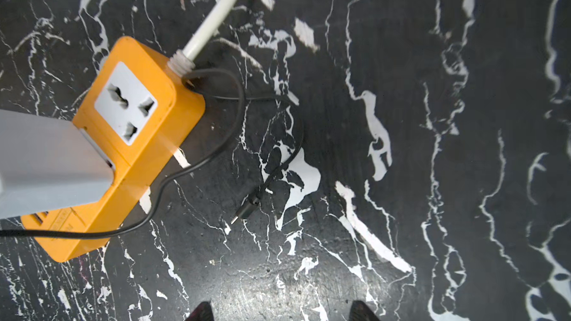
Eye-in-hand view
Along the direction of approach, how far does the white charger block lie ahead of the tips in mm? Use a full sentence.
The gripper's remaining advance to be level with the white charger block is 39 mm.
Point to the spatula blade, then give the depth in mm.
This photo doesn't show any spatula blade.
Point to a small loose plug.
(x=246, y=211)
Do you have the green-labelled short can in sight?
no
